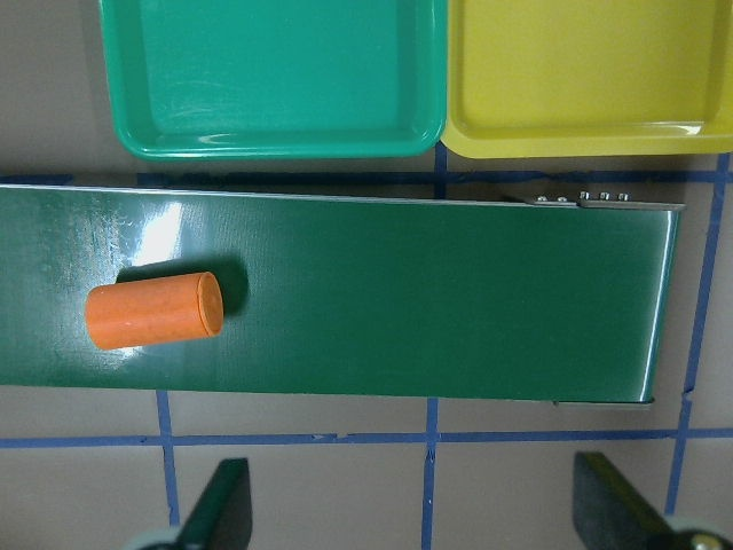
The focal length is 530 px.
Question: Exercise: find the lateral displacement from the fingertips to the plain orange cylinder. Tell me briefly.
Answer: That's 14.1 centimetres to the left.

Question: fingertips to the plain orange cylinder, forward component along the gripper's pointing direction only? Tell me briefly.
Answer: It's 20.0 centimetres.

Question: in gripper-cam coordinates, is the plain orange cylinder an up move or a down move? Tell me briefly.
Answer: Should be up.

